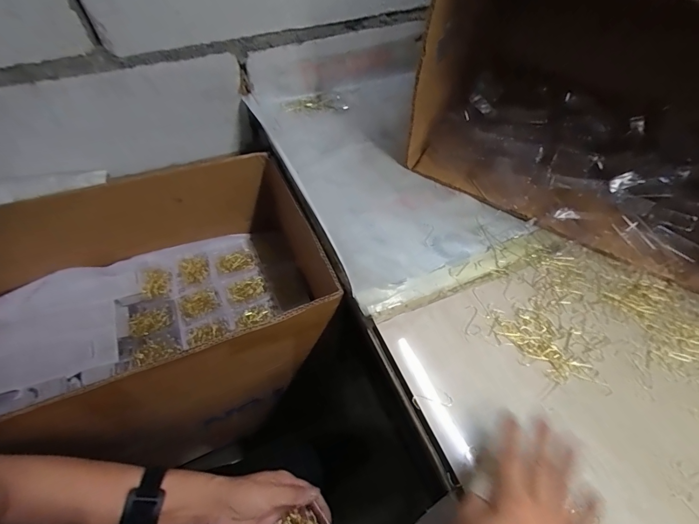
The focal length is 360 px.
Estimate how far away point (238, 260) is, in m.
0.700
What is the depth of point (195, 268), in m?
0.688
